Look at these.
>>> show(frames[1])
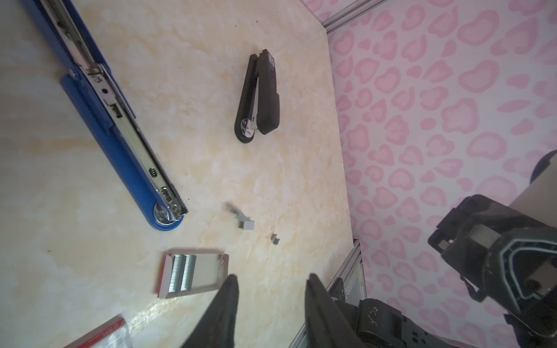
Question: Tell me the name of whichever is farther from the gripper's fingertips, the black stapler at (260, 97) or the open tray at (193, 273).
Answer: The black stapler.

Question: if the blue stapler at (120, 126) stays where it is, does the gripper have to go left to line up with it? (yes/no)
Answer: Yes.

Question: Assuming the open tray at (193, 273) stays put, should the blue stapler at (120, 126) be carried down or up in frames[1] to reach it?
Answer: Down.

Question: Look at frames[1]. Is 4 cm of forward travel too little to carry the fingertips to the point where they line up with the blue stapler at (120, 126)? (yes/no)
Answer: Yes.

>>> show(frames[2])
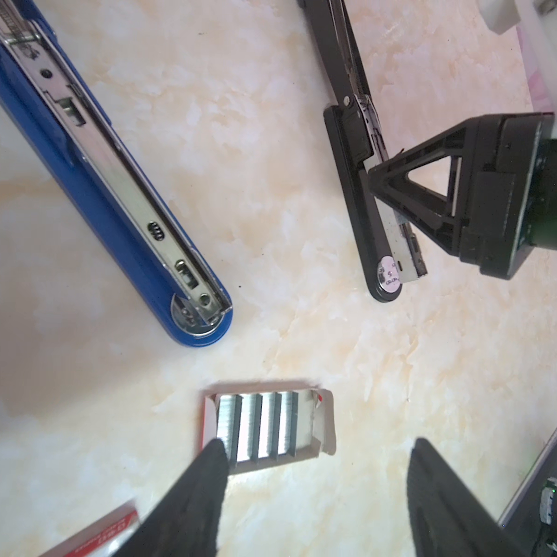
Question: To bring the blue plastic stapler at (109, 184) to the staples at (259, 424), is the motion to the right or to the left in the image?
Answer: Right.

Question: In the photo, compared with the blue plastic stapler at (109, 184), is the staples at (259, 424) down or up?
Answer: Down.

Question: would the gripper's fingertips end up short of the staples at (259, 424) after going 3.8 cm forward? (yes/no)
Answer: Yes.

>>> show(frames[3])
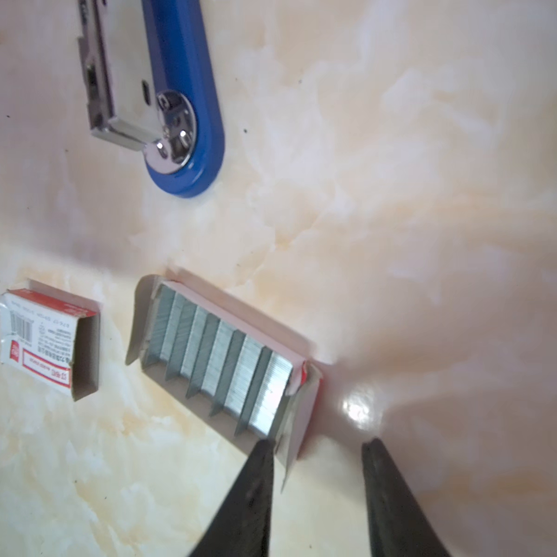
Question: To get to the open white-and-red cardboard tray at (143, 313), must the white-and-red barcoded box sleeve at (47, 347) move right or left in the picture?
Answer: Right.

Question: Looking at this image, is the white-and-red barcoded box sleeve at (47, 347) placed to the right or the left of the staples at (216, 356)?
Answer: Left.

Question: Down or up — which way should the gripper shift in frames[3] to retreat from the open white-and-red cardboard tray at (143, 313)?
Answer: Down.

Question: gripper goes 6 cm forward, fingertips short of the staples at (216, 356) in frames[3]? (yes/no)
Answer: No.

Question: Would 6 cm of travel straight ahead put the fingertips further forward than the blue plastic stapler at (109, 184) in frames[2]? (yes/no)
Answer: No.

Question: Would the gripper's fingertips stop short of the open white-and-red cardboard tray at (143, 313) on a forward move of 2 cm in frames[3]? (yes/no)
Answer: Yes.

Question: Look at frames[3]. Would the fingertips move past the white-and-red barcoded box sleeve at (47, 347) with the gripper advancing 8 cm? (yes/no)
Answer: Yes.

